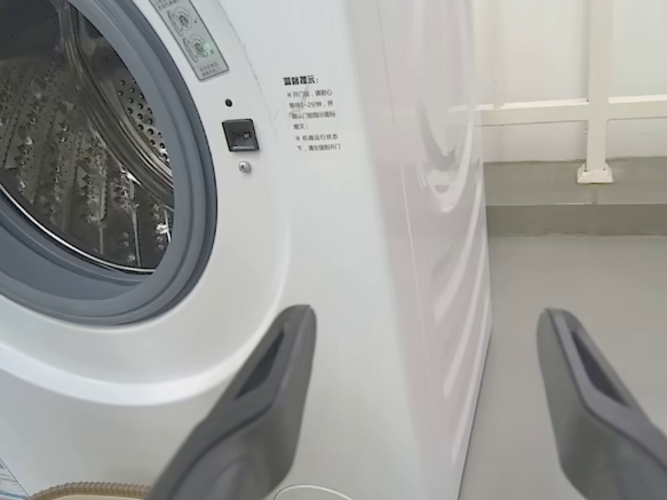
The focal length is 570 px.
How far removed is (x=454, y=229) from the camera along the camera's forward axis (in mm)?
554

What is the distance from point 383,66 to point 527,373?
1.822 ft

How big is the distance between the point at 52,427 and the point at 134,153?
0.325 metres

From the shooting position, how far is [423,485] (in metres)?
0.469

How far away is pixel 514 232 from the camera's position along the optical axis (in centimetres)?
108.6

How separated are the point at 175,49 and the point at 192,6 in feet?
0.101

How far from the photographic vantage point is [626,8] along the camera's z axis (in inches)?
37.51

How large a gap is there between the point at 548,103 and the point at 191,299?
0.814 m

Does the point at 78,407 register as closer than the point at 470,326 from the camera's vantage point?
Yes

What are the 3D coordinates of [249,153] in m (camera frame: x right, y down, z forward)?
(-0.054, -0.064, 0.383)

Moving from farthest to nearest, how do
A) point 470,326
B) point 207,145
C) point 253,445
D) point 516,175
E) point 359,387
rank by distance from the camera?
point 516,175 > point 470,326 > point 359,387 > point 207,145 > point 253,445

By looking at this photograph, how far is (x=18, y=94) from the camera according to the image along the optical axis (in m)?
0.646

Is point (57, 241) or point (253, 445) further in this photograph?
point (57, 241)

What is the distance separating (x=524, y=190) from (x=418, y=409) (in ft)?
2.534

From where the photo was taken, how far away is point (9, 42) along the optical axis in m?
0.621

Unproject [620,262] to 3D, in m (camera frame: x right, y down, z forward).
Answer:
(0.512, 0.024, 0.944)

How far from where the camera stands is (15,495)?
0.711 metres

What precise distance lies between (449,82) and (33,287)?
0.421 meters

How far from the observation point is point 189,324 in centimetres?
48.7

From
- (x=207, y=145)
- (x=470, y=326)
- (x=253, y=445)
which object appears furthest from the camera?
(x=470, y=326)

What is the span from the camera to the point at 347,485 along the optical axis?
49.8 cm

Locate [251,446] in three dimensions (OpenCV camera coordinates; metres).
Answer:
(-0.011, 0.026, 0.078)
